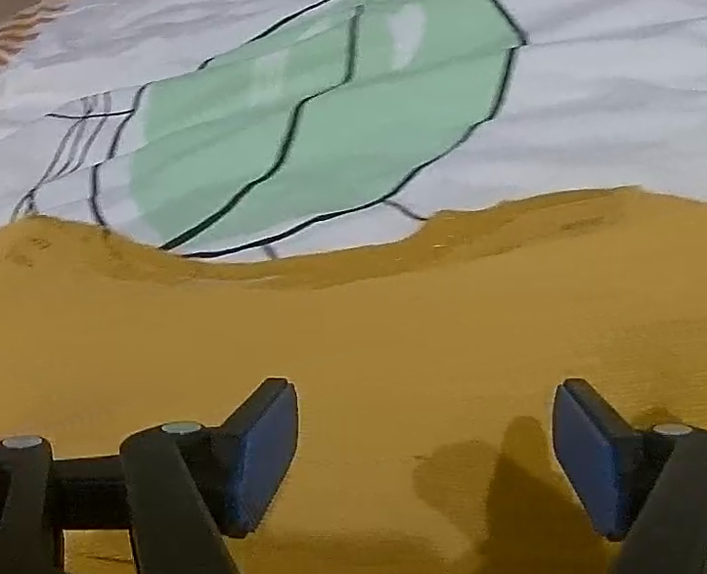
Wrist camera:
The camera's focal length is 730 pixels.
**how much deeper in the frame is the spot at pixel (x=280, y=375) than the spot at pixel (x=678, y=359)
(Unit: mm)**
approx. 45 mm

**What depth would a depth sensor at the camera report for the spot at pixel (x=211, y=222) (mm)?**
approx. 308 mm

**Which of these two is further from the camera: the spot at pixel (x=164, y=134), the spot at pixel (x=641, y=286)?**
the spot at pixel (x=164, y=134)

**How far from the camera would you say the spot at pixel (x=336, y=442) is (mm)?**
approx. 184 mm

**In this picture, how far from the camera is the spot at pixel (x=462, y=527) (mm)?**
approx. 156 mm

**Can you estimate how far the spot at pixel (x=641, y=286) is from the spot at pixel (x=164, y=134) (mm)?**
approx. 277 mm

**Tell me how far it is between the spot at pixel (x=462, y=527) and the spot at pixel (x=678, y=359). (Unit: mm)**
approx. 66 mm

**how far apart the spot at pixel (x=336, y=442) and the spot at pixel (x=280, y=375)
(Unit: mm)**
approx. 33 mm

